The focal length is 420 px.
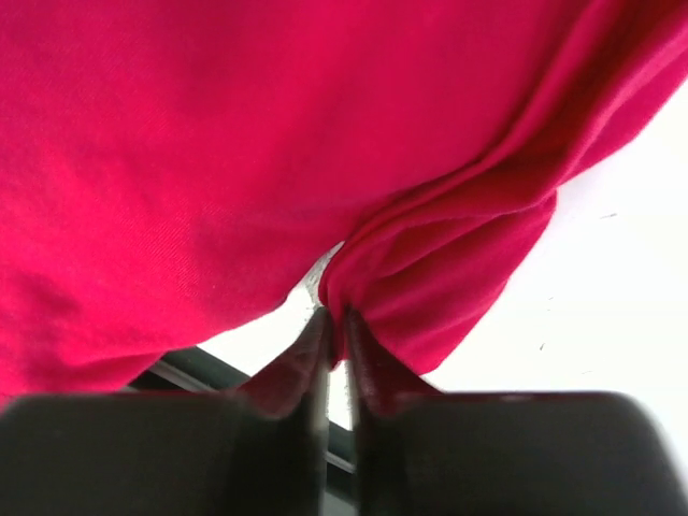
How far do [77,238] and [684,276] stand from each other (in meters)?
0.189

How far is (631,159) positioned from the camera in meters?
0.127

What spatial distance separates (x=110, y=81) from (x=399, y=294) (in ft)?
0.312

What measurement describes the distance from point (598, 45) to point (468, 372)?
0.373 ft

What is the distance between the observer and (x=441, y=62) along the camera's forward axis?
9.6 centimetres

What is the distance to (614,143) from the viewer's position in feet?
0.375

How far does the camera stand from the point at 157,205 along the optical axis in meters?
0.103

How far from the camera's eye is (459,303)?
0.135m

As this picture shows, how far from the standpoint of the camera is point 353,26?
0.090 metres

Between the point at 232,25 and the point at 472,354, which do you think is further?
the point at 472,354

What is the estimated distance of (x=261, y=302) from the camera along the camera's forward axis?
123 mm

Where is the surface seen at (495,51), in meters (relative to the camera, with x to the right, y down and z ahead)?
(0.035, -0.048, 0.095)

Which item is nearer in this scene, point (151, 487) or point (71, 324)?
point (151, 487)

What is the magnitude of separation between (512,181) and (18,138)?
11.9 cm

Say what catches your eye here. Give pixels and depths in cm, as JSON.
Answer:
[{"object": "red t-shirt", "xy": [269, 140], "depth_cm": 9.7}]

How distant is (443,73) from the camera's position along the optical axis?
0.096 m

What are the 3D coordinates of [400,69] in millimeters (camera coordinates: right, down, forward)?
(13, -43, 95)

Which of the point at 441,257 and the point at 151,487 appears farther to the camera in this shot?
the point at 441,257
